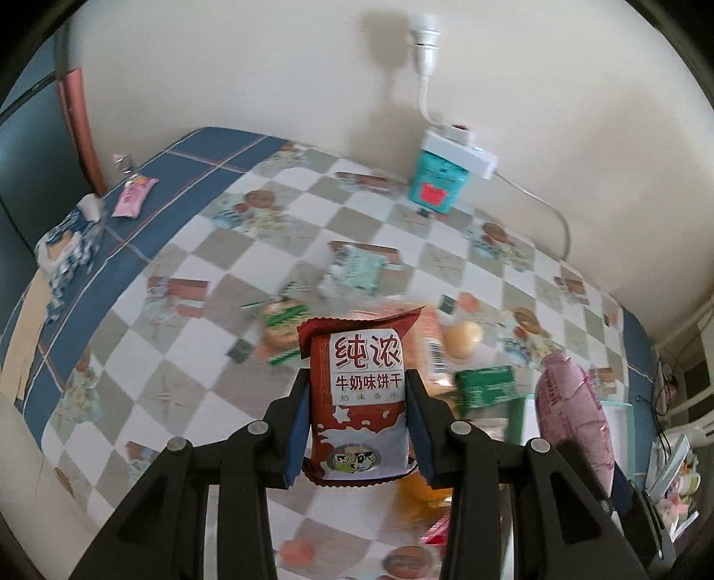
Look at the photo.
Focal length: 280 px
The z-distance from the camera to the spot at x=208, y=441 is 20.3 centimetres.
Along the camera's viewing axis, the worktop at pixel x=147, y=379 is 21.5 centimetres out.
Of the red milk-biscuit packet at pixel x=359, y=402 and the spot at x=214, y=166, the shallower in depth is the red milk-biscuit packet at pixel x=359, y=402.
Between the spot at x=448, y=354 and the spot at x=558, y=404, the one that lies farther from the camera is the spot at x=448, y=354.
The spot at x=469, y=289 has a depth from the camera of 34.6 centimetres.
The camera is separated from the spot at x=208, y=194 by 36.6 centimetres.
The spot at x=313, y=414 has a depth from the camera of 10.2 centimetres.
